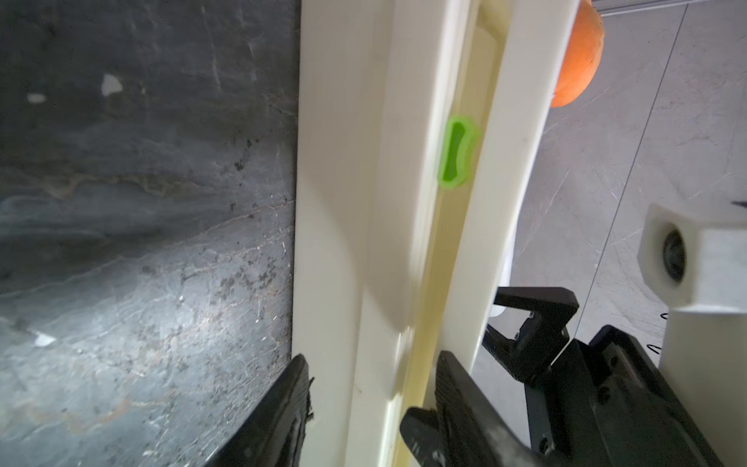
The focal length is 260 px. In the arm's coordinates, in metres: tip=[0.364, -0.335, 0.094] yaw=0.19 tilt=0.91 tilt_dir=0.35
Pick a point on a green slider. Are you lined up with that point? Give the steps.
Green slider: pixel (456, 157)
Going straight down, the gripper lands at: (264, 295)
Offset right in the image ~ 0.027 m
Offset up in the image ~ 0.069 m
Image right, in the arm's axes = (cos(yaw), sin(yaw)) = (cos(0.19), sin(0.19)) = (0.982, 0.189)
Image up, in the arm's axes = (-sin(yaw), cos(yaw)) = (-0.189, 0.982)
Move = offset right * image right + offset up * image up = 0.027 * (0.982, 0.189) + 0.069 * (-0.189, 0.982) = (0.013, 0.073) m
New position = tip + move = (0.364, -0.335) + (0.013, 0.073) = (0.377, -0.262) m
Distance to move = sqrt(0.013**2 + 0.073**2) = 0.074 m
Lined up (within 0.02 m)? 0.074 >= 0.02, so no
